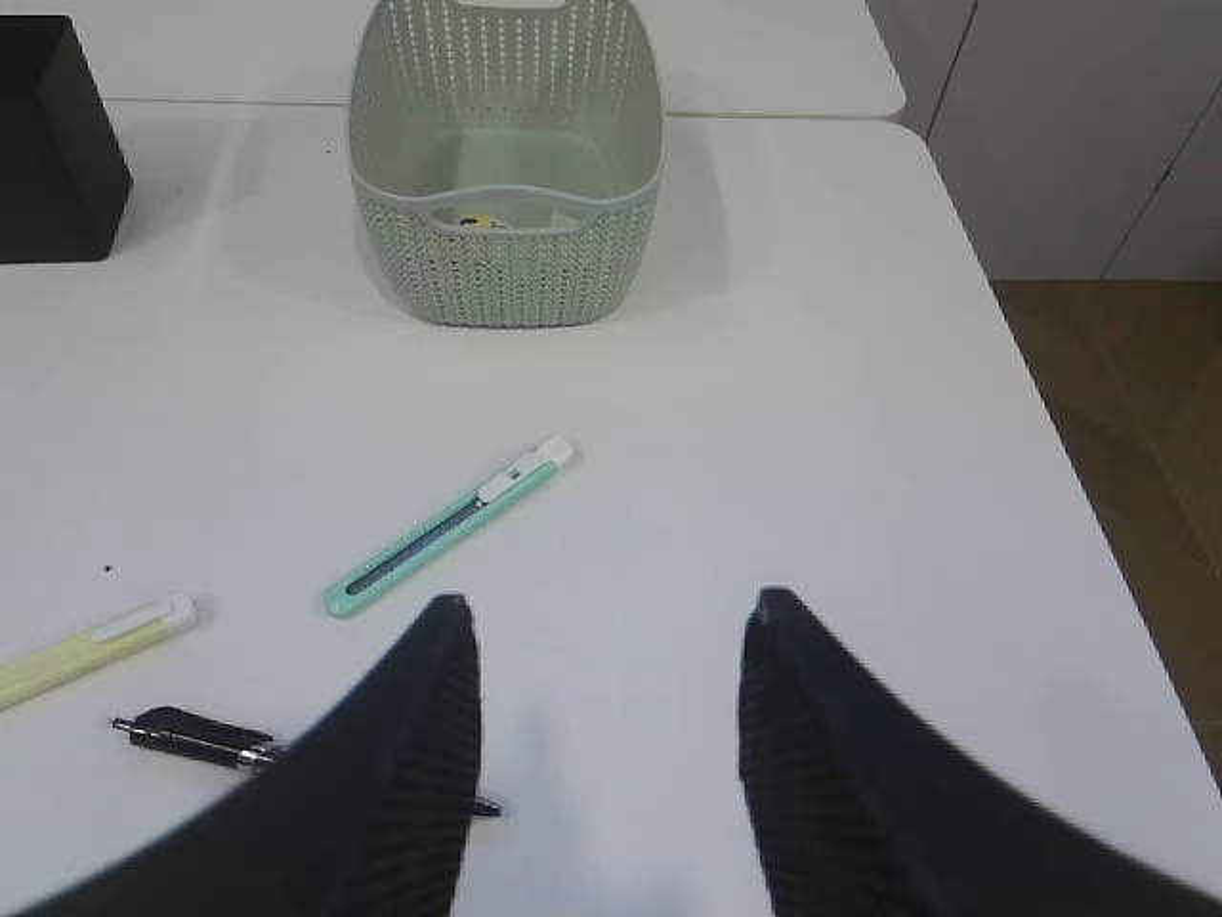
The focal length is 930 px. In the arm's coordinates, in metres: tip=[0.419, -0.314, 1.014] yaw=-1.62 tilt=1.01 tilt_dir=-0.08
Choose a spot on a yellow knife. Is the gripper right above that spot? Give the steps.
Yellow knife: at (96, 648)
Going straight down, the gripper lands at: (558, 891)
Gap right in the picture: about -0.176 m
Gap up in the picture: about 0.086 m
Picture right, in the arm's axes = (cos(yaw), sin(yaw)) = (cos(-1.62), sin(-1.62)) = (-0.049, -0.999)
Picture up, in the arm's axes = (-sin(yaw), cos(yaw)) = (0.999, -0.049)
Move = gap right * picture right + gap up * picture up = -0.176 * (-0.049, -0.999) + 0.086 * (0.999, -0.049) = (0.095, 0.172) m
New position = tip + move = (0.419, -0.314) + (0.095, 0.172) = (0.514, -0.142) m
Length of the move = sqrt(0.095^2 + 0.172^2) = 0.196 m
Lined up (within 0.02 m)? 0.196 >= 0.02, so no
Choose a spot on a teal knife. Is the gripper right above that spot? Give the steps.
Teal knife: at (451, 530)
Going straight down, the gripper lands at: (558, 891)
Gap right in the picture: about -0.047 m
Gap up in the picture: about 0.141 m
Picture right, in the arm's axes = (cos(yaw), sin(yaw)) = (cos(-1.62), sin(-1.62)) = (-0.049, -0.999)
Picture up, in the arm's axes = (-sin(yaw), cos(yaw)) = (0.999, -0.049)
Move = gap right * picture right + gap up * picture up = -0.047 * (-0.049, -0.999) + 0.141 * (0.999, -0.049) = (0.143, 0.040) m
New position = tip + move = (0.419, -0.314) + (0.143, 0.040) = (0.562, -0.274) m
Length of the move = sqrt(0.143^2 + 0.040^2) = 0.148 m
Lined up (within 0.02 m)? 0.148 >= 0.02, so no
